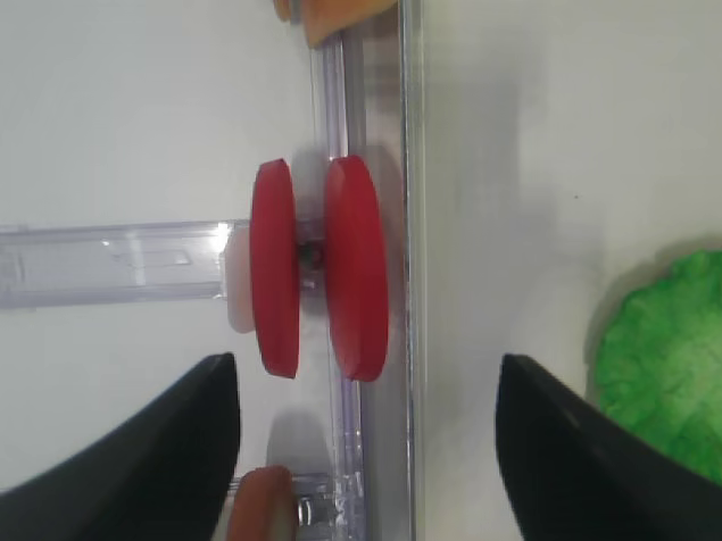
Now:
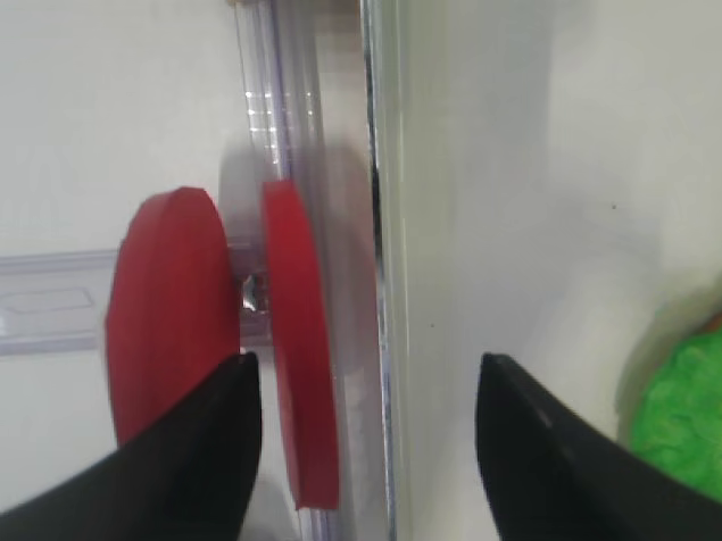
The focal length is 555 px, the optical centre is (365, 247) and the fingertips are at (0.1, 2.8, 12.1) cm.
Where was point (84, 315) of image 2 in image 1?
[186, 271]
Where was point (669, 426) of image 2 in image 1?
[623, 364]
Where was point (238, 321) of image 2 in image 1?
[298, 277]
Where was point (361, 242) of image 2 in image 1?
[391, 223]
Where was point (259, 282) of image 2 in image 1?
[316, 247]
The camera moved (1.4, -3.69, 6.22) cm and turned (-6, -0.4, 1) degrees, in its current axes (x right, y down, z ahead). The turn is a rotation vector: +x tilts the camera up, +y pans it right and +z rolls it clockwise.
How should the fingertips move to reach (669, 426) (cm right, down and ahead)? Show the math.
Match in image 1: (623, 364)
Lens distortion: small
Corrected for the turn = (623, 364) rotated by (6, 0.4, -1) degrees = (625, 300)
Parallax in y = 300 − 426 = -126 px
Pixels from centre = 300 − 247 = 53 px
Depth = (focal length × move down − pixels from centre × move ahead) ÷ parallax = (555 × (-3.69) − 53 × 6.22) ÷ (-126) = (-2047.95 − 329.66) ÷ (-126) = -2377.61 ÷ (-126) = 18.9 cm
Right of the camera ≈ 10.2 cm
Down from the camera ≈ 6.0 cm
From the fingertips = (right, down, depth) − fingertips = (10.2, 6.0, 18.9) − (0.1, 2.8, 12.1) = (10.1, 3.2, 6.8) cm
Would the fingertips close on that exact spot? no
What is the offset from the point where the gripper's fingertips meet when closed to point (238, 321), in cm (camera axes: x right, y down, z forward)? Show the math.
Match in image 1: (298, 277)
Lens distortion: small
Corrected for the turn = (298, 277) rotated by (6, 0.4, -1) degrees = (302, 220)
Parallax in y = 220 − 321 = -101 px
Pixels from centre = 220 − 247 = -27 px
Depth = (focal length × move down − pixels from centre × move ahead) ÷ parallax = (555 × (-3.69) − (-27) × 6.22) ÷ (-101) = (-2047.95 − (-167.94)) ÷ (-101) = -1880.01 ÷ (-101) = 18.6 cm
Right of the camera = (x − centre x) × depth ÷ focal length = (238 − 365) × 18.6 ÷ 555 = -4.3 cm
Down from the camera = (y − centre y) × depth ÷ focal length = (321 − 247) × 18.6 ÷ 555 = 2.5 cm
From the fingertips = (right, down, depth) − fingertips = (-4.3, 2.5, 18.6) − (0.1, 2.8, 12.1) = (-4.4, -0.3, 6.5) cm
Would the fingertips close on that exact spot? no
